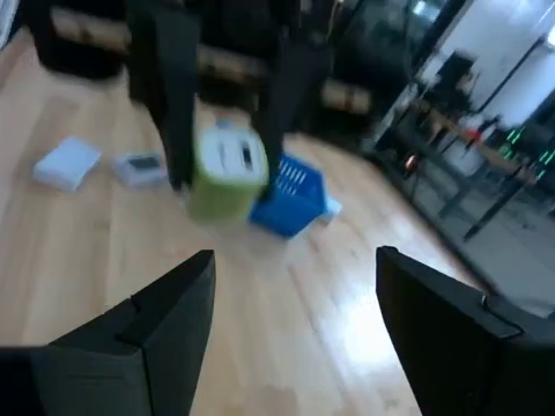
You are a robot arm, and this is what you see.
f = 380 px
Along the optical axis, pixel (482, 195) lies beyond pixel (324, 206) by 127.8 in.
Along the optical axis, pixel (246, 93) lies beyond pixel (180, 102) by 2.0 in.
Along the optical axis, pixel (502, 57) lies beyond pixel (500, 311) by 162.1 in.
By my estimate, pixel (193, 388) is 3.4 in from the camera.
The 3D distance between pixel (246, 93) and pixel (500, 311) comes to 6.7 in.
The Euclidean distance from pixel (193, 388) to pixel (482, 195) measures 161.7 in.
